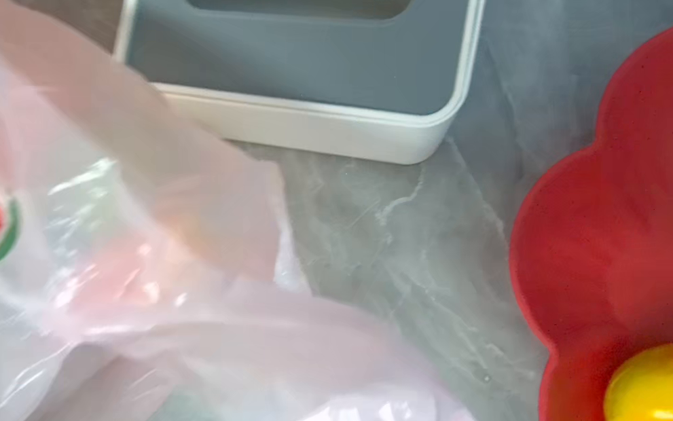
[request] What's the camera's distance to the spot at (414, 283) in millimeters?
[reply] About 266 mm.
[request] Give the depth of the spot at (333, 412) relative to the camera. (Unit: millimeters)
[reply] About 149 mm.
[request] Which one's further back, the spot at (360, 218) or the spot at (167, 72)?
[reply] The spot at (360, 218).
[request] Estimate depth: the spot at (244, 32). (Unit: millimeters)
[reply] About 234 mm.
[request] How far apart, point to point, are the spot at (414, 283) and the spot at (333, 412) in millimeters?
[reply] About 127 mm.
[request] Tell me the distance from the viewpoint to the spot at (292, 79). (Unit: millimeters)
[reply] About 228 mm.
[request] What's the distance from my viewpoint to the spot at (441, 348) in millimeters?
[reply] About 260 mm.
